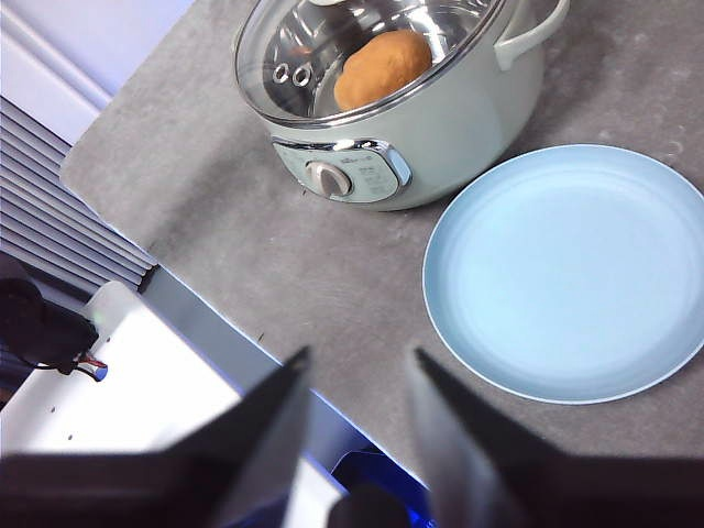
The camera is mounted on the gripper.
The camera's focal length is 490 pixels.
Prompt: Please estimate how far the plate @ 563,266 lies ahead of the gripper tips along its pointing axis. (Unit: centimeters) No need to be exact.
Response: 23

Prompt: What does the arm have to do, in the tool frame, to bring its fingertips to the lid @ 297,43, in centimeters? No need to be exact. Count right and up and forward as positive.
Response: (-6, 10, 40)

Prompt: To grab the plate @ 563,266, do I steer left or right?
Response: right

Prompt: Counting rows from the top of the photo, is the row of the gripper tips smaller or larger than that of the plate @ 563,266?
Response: larger

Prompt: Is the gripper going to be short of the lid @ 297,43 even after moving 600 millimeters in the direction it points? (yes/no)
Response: no

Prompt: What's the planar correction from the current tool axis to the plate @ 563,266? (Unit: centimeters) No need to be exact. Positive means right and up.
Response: (15, -6)

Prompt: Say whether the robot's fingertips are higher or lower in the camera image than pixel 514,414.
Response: higher

